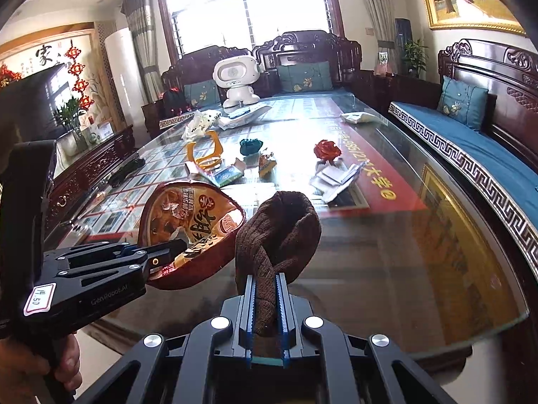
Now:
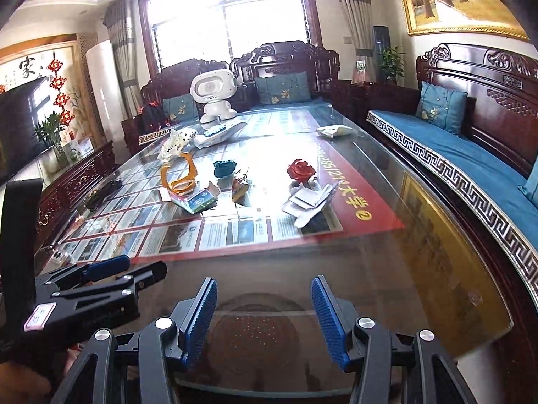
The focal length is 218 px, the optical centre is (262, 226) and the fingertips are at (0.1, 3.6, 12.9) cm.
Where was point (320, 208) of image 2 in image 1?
[346, 185]
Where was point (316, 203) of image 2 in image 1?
[342, 180]
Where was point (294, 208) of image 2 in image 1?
[321, 183]
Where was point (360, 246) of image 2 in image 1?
[383, 224]
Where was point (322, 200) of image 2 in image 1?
[349, 178]
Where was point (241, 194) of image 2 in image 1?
[268, 170]
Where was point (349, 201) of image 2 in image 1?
[374, 181]
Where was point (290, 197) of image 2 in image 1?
[317, 173]
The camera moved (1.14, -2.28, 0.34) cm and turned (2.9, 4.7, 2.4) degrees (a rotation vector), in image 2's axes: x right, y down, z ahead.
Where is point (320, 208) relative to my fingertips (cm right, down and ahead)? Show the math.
Same point in image 1: (346, 185)
Lens distortion: too large to triangulate
Estimated depth ≈ 28.3 cm
Right of the camera ≈ 7.7 cm
Down from the camera ≈ -2.4 cm
Offset = (right, down, depth) - fingertips = (7.7, -2.4, 28.3) - (0.1, 3.6, 12.9) = (7.6, -6.0, 15.4) cm
Would the fingertips close on that exact spot? no
